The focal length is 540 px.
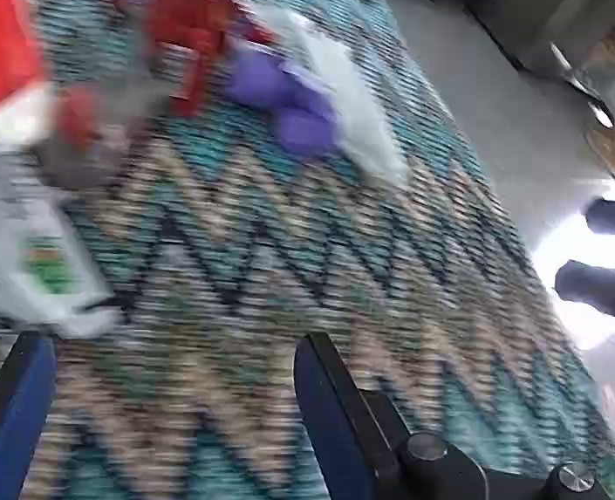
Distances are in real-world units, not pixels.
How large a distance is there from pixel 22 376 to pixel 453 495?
7.7 centimetres

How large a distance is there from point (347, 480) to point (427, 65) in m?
1.617

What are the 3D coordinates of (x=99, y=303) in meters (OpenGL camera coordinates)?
(-0.073, -0.020, -0.180)

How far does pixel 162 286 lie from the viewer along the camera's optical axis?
0.198 metres

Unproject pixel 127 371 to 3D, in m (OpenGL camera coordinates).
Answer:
(-0.060, -0.043, -0.174)

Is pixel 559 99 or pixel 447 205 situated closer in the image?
pixel 447 205

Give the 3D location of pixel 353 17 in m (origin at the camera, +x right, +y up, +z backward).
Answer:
(0.044, 0.182, -0.402)

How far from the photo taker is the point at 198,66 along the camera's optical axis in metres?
0.224

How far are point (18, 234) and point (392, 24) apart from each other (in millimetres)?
388

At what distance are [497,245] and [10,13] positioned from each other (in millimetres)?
306

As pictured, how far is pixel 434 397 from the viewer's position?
24.7cm

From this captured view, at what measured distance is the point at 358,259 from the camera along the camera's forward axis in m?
0.264

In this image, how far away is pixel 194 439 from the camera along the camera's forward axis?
17.6 centimetres

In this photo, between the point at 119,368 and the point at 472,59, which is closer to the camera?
the point at 119,368

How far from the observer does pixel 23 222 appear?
141mm

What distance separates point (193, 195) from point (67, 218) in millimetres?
58

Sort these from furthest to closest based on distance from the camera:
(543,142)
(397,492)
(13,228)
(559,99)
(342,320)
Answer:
1. (559,99)
2. (543,142)
3. (342,320)
4. (13,228)
5. (397,492)

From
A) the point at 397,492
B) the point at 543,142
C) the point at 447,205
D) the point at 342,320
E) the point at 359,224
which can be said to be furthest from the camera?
the point at 543,142

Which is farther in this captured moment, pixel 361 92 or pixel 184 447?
pixel 361 92

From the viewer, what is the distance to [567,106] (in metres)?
2.223

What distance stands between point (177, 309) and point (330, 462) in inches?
4.65

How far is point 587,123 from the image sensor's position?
227.3cm

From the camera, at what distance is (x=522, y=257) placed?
1.142ft
